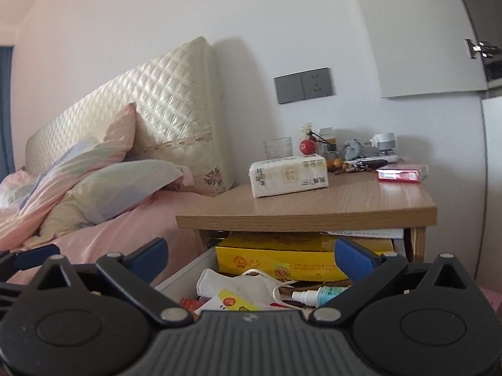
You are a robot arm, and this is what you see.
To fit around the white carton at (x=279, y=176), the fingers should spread 0.06 meters.
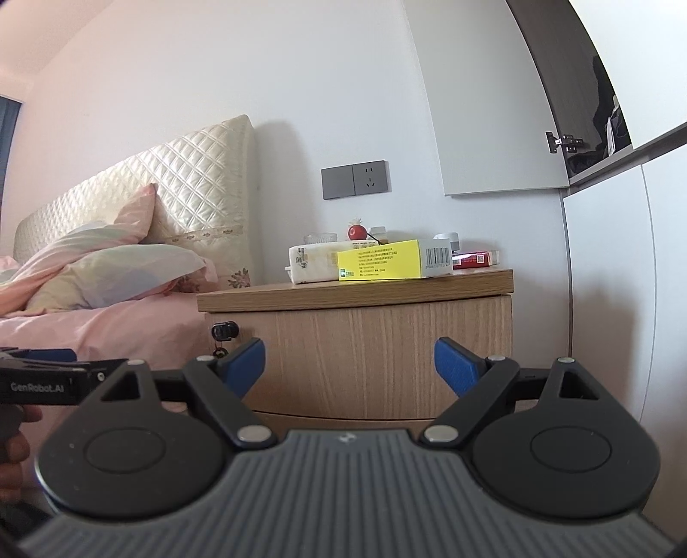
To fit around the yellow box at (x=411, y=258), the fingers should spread 0.04 meters.
